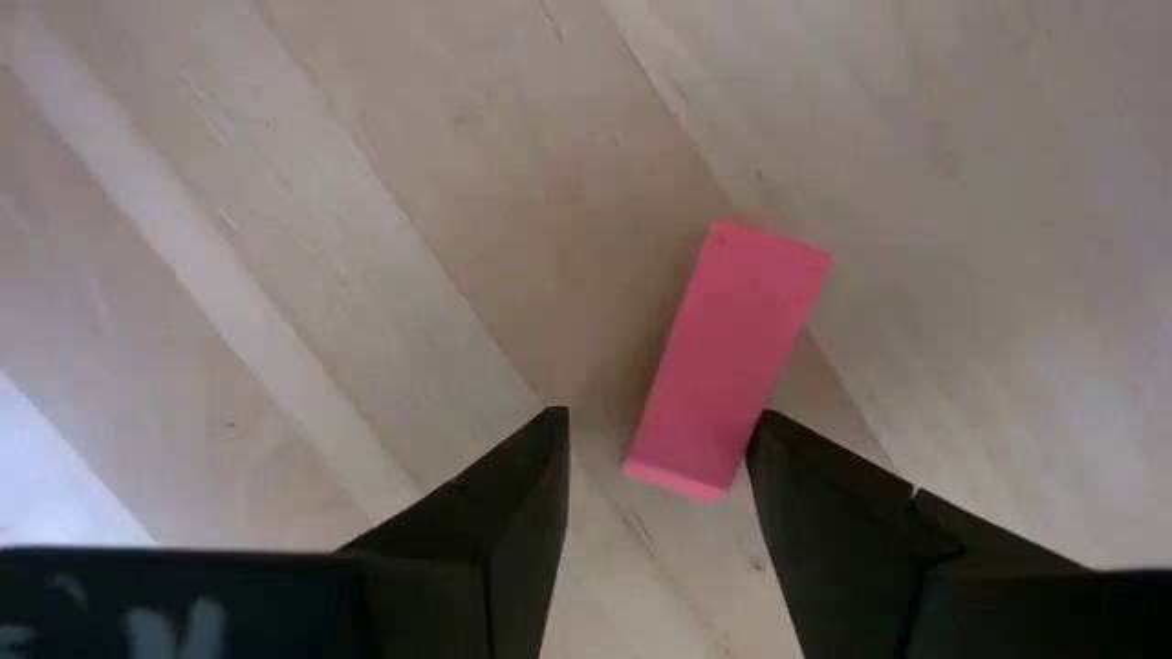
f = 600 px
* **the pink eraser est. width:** 2 centimetres
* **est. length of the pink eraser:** 5 centimetres
